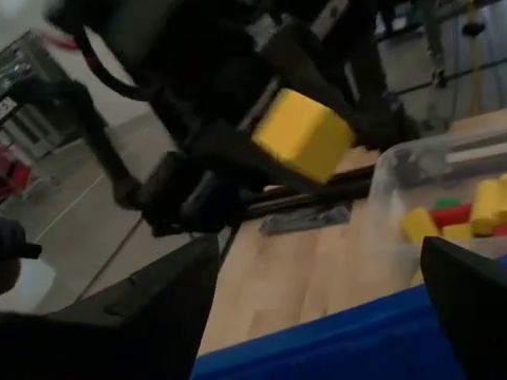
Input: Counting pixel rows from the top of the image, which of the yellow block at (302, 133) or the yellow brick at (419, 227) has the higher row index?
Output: the yellow brick
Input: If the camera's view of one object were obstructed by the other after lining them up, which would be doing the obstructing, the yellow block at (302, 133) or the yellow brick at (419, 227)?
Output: the yellow block
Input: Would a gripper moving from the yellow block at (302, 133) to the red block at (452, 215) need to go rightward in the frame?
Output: yes
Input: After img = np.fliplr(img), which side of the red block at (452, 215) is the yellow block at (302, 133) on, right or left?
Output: right
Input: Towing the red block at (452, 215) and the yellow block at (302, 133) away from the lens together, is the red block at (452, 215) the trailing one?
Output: no
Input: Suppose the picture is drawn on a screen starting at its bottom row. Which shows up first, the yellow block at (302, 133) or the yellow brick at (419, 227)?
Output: the yellow brick
